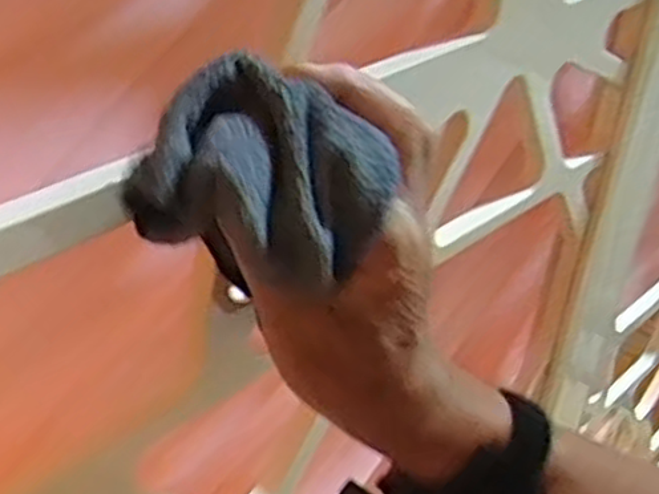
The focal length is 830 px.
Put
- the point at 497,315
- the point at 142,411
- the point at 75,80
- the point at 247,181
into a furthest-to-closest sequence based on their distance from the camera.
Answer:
the point at 497,315 > the point at 142,411 > the point at 75,80 > the point at 247,181

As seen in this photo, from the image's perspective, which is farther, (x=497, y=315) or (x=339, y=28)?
(x=497, y=315)

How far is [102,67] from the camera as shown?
354 millimetres

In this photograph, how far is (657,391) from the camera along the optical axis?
4.190 feet

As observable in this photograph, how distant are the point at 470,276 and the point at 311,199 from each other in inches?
21.96

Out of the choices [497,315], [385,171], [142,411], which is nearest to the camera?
[385,171]

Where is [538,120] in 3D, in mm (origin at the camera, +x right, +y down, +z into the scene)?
(140, -86, 598)

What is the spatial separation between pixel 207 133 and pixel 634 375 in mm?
981

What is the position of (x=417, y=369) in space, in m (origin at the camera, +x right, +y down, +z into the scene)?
(0.035, 0.050, 0.349)

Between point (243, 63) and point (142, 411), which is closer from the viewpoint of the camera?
point (243, 63)

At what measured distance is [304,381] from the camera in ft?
1.13

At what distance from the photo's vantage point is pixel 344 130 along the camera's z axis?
0.30 metres

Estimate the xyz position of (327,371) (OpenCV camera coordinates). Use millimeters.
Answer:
(-1, 50, 336)

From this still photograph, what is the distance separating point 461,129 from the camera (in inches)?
20.40

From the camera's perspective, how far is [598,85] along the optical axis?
2.184 ft

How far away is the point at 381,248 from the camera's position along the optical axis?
1.050 feet

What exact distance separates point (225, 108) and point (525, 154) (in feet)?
1.24

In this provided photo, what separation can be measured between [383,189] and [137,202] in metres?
0.09

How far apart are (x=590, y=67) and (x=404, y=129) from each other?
0.33 m

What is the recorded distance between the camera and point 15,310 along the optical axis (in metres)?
0.40

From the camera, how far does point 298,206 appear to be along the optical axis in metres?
0.29

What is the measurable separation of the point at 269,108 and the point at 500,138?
0.35 meters

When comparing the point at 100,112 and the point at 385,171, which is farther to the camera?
the point at 100,112
